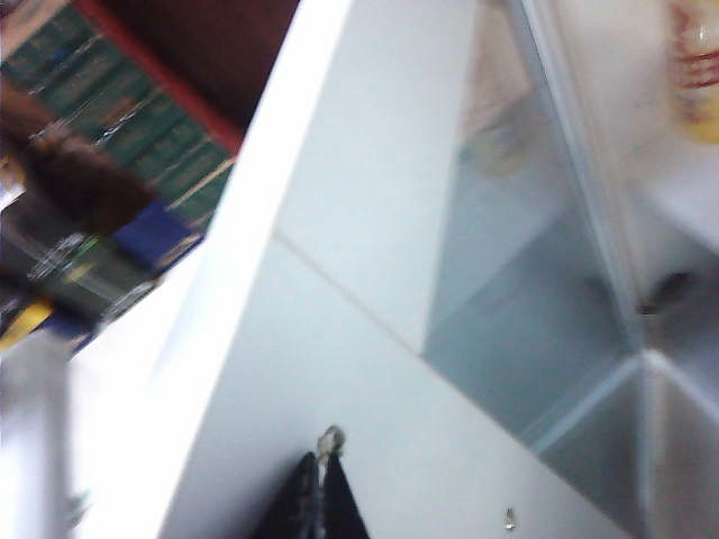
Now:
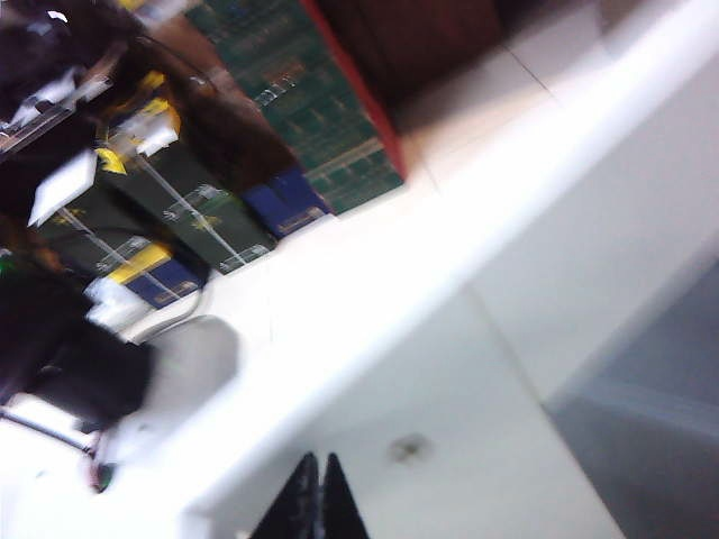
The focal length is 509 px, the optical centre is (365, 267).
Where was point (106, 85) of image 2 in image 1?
out of view
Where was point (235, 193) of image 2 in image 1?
[102, 239]
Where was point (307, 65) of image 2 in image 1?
[135, 99]
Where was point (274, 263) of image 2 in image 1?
[161, 296]
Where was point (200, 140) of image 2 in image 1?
[52, 190]
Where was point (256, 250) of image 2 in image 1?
[141, 291]
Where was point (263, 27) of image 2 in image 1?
[82, 73]
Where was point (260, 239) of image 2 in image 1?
[142, 278]
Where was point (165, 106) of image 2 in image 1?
[3, 163]
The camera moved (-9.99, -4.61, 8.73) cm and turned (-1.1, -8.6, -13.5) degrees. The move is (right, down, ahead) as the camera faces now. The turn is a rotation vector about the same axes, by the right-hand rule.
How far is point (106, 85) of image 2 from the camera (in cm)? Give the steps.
Same point in image 1: out of view, so can't triangulate
Estimated depth ≈ 109.4 cm
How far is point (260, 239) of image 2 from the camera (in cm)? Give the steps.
Same point in image 1: (142, 278)
Lens distortion: small
Without the rotation = (142, 278) rotated by (1.1, 8.6, 13.5) degrees = (232, 227)
Shift in x = 232 - 260 = -28 px
Pixels from centre = 232 - 365 = -133 px
Depth = (focal length · move right - pixels from centre · move ahead) / shift = (509 · (-9.99) - (-133) · 8.73) / (-28) = (-5084.91 - (-1161.09)) / (-28) = -3923.82 / (-28) = 140.1 cm
